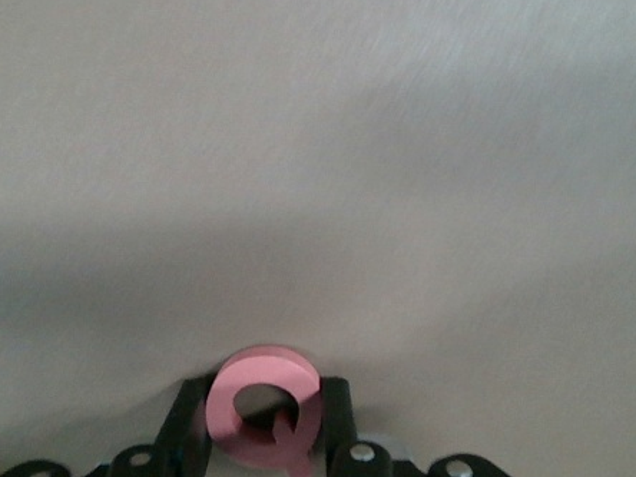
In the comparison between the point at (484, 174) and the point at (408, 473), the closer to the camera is the point at (408, 473).
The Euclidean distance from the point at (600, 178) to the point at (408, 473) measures 9cm.
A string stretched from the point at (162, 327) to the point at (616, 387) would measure 13cm.
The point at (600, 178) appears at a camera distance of 15cm.
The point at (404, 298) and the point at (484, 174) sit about 4cm from each other.
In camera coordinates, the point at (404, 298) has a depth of 15cm.
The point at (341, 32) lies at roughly 14cm from the camera.
